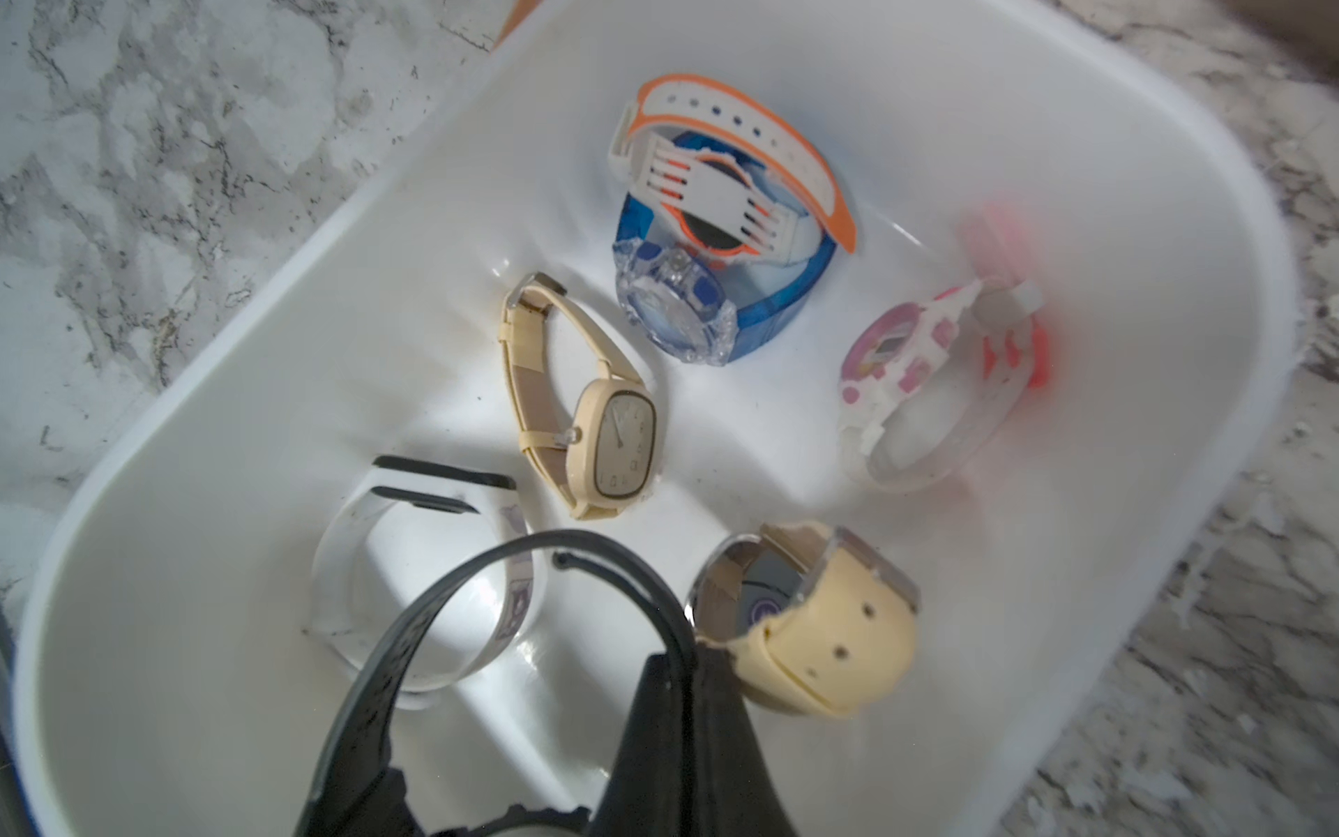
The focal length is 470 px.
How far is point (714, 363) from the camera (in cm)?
14.6
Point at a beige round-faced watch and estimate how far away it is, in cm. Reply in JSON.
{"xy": [593, 457], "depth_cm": 12.3}
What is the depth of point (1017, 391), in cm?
12.9
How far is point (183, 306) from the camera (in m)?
0.184
